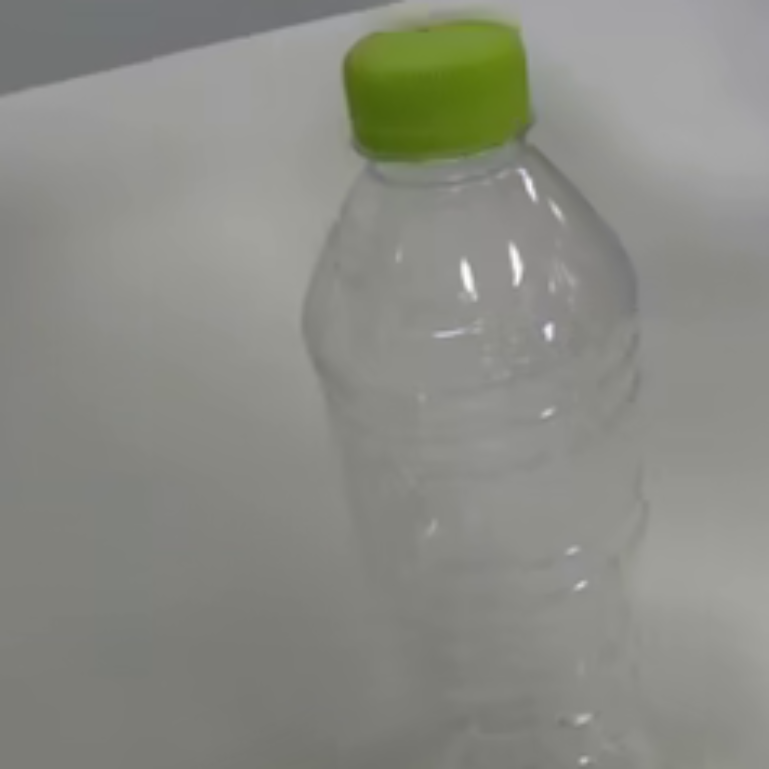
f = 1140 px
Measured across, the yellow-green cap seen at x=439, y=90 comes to 1.2 inches.
